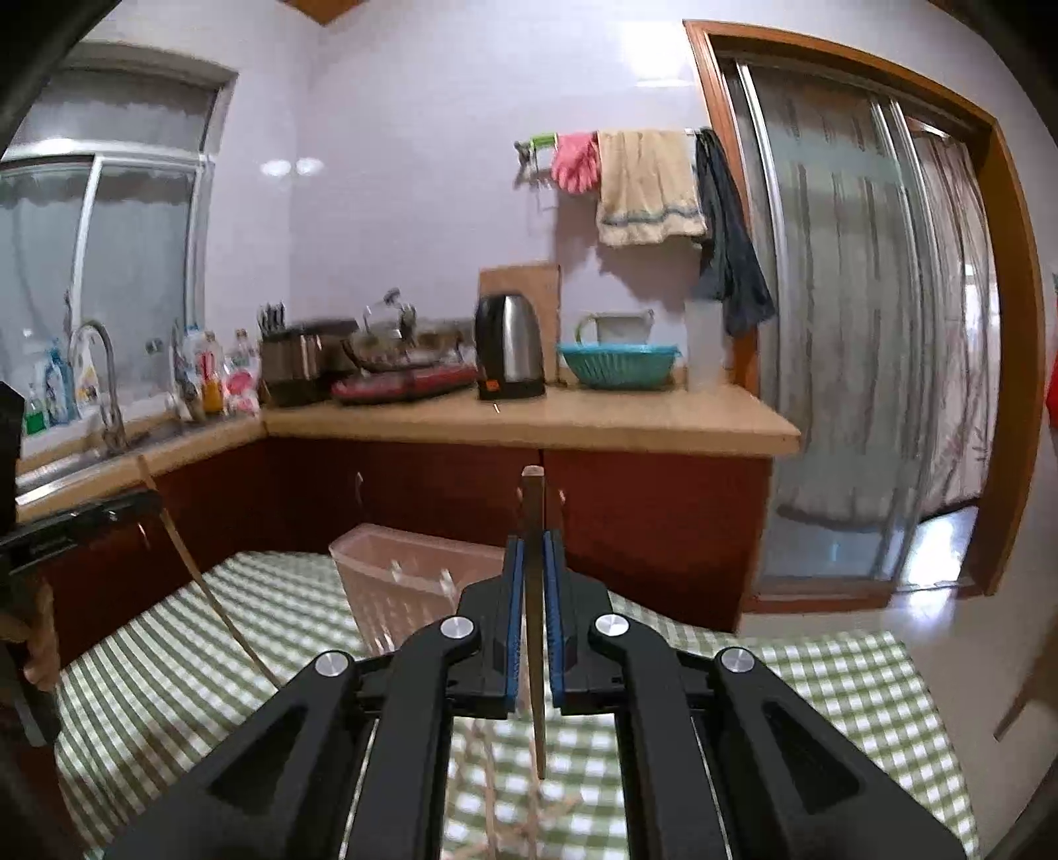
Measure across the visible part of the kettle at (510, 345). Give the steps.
True span ≈ 13.5 cm
Endpoints: (476, 348), (540, 343)
Span in the image = √((540 − 476)² + (348 − 343)²) = 64 px
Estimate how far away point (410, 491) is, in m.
0.754
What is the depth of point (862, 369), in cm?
108.2
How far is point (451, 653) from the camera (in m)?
0.067
